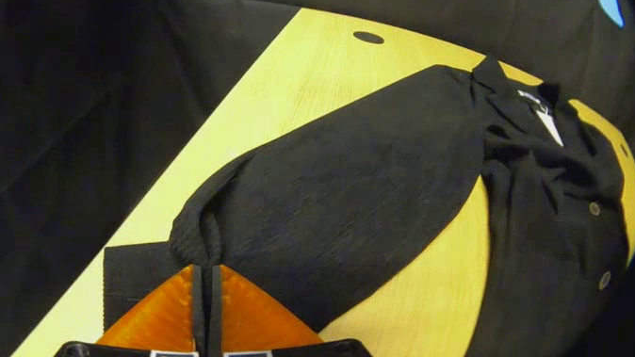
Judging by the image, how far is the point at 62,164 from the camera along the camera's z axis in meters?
0.353

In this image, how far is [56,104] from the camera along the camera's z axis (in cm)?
30.2

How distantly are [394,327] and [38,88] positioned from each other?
1.631 feet

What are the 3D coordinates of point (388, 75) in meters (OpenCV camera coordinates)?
(0.096, -0.137, 0.347)

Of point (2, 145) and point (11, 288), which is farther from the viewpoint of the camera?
point (11, 288)

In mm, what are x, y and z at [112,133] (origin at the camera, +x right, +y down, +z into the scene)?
(-404, -97, 484)

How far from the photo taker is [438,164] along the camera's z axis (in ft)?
0.815

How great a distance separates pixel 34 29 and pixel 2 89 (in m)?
0.106

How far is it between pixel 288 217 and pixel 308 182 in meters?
0.034

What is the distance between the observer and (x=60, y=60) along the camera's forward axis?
0.923 feet

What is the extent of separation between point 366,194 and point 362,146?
5.1 cm

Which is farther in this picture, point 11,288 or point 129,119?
point 129,119

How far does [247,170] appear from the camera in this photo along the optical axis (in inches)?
7.78

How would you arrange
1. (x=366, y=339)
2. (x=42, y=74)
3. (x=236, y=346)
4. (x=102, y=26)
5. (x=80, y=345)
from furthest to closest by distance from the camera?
(x=102, y=26) > (x=42, y=74) > (x=366, y=339) > (x=236, y=346) > (x=80, y=345)

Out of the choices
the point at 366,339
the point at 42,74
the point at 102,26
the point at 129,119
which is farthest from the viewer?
the point at 129,119

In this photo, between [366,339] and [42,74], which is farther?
[42,74]

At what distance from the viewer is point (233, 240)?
0.162m

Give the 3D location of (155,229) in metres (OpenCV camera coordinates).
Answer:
(-0.090, 0.036, 0.152)

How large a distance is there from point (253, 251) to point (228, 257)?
1.5 cm

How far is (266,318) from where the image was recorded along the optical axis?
100mm

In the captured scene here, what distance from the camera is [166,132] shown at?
28.46 inches

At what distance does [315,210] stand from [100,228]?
53.4cm

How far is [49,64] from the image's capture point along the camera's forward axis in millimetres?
261
